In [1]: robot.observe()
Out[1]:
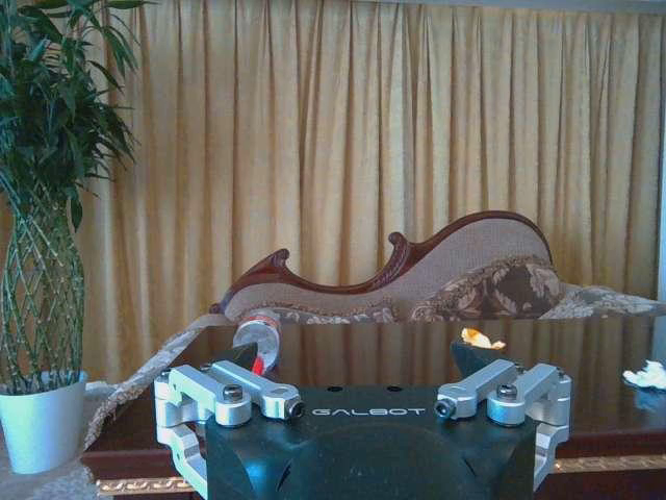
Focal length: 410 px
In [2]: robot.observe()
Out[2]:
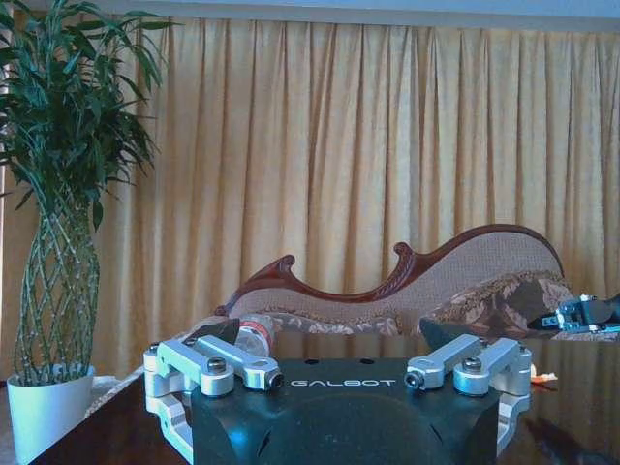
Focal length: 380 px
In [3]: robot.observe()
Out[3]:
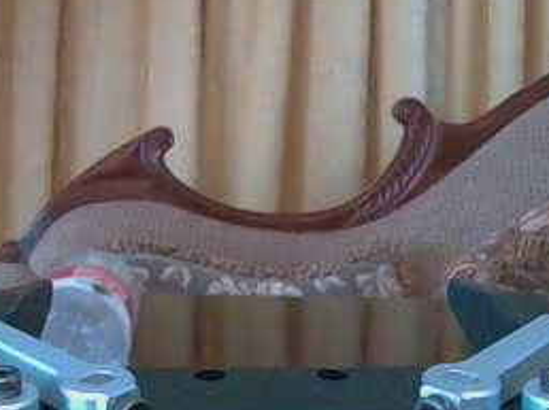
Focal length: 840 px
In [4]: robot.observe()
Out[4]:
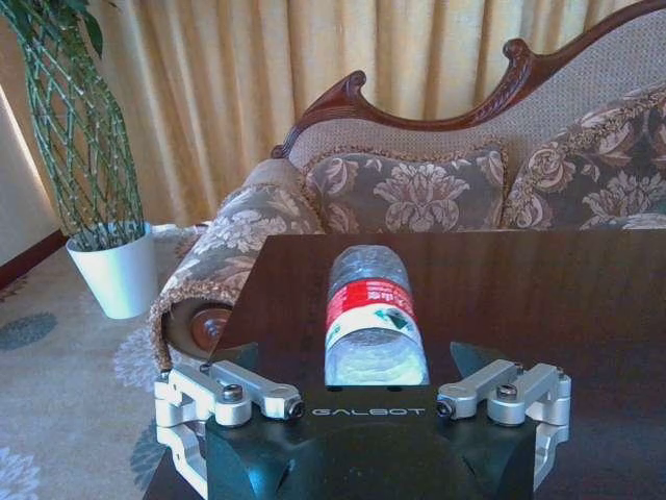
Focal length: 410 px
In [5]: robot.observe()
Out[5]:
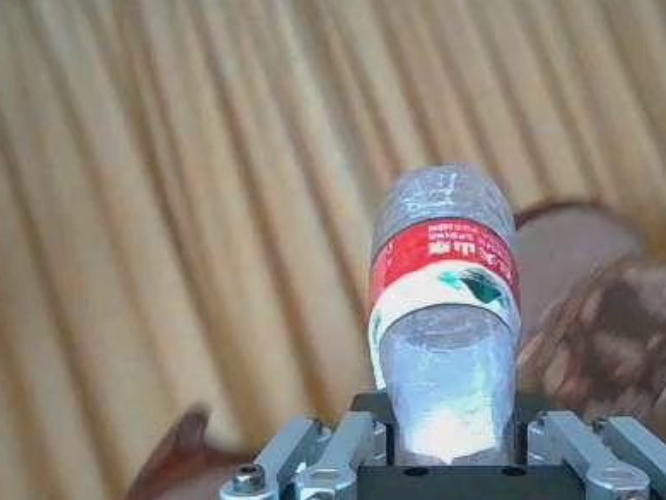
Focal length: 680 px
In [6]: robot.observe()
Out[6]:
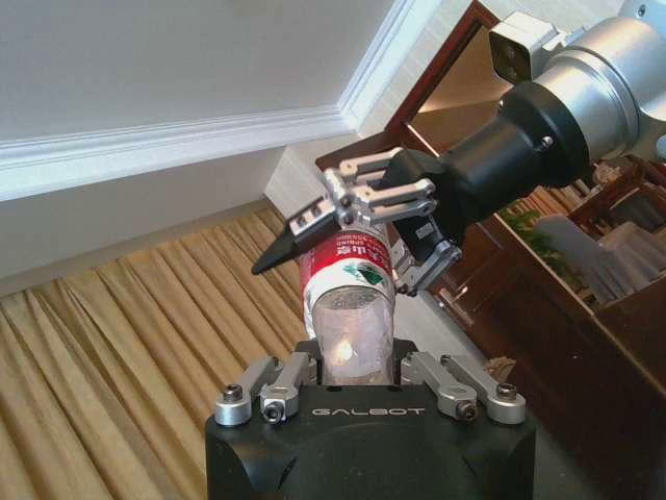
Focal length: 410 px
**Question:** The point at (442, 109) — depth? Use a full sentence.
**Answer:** From the lens, the point at (442, 109) is about 2.76 metres away.

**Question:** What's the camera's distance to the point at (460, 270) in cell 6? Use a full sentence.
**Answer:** The point at (460, 270) in cell 6 sits 2.27 metres from the camera.

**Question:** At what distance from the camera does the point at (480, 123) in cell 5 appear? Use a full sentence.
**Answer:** The point at (480, 123) in cell 5 sits 2.00 metres from the camera.

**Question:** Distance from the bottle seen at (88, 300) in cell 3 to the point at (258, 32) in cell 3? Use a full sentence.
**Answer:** The vector from the point at (258, 32) in cell 3 to the bottle seen at (88, 300) in cell 3 has a length of 1.98 metres.

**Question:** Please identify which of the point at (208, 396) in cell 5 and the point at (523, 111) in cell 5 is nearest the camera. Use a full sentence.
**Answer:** Between the point at (208, 396) in cell 5 and the point at (523, 111) in cell 5, the lens is nearest to the point at (208, 396) in cell 5.

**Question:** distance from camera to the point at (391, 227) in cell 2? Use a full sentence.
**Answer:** The distance between the camera and the point at (391, 227) in cell 2 comes out to 2.39 metres.

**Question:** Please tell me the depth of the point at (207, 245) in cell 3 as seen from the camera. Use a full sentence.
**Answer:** Along the camera's viewing axis, the point at (207, 245) in cell 3 is 1.76 metres out.

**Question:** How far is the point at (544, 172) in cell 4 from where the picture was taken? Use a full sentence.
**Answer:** The z-distance from the camera to the point at (544, 172) in cell 4 is 1.32 metres.

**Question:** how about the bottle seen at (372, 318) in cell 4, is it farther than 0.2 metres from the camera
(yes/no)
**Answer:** yes

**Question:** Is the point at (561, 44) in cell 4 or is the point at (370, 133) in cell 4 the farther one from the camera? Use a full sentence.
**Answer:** As for the point at (561, 44) in cell 4 and the point at (370, 133) in cell 4, the farther away is the point at (561, 44) in cell 4.

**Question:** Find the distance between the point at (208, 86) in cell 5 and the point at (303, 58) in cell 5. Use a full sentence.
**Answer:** Measured point to point, the point at (208, 86) in cell 5 and the point at (303, 58) in cell 5 are 0.27 metres apart.

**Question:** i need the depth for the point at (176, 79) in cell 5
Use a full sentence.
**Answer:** Relative to the camera, the point at (176, 79) in cell 5 sits at a depth of 1.88 metres.

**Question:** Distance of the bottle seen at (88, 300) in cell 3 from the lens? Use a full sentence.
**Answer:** The range from the camera to the bottle seen at (88, 300) in cell 3 is 0.44 metres.

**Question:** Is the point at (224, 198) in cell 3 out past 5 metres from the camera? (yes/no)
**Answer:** no

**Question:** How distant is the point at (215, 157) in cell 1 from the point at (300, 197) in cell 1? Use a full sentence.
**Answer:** distance from the point at (300, 197) in cell 1 to the point at (215, 157) in cell 1 is roughly 0.55 metres

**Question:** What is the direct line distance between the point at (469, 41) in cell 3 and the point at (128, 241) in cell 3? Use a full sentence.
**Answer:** The segment joining the point at (469, 41) in cell 3 and the point at (128, 241) in cell 3 has a length of 1.24 metres.

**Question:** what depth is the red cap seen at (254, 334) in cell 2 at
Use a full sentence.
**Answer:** The distance from the camera to the red cap seen at (254, 334) in cell 2 is 0.46 metres.

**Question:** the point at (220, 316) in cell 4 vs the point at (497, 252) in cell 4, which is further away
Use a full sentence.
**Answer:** Checking the point at (220, 316) in cell 4 against the point at (497, 252) in cell 4, the farther from the camera turns out to be the point at (220, 316) in cell 4.

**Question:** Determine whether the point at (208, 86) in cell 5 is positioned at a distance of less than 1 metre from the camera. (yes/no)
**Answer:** no

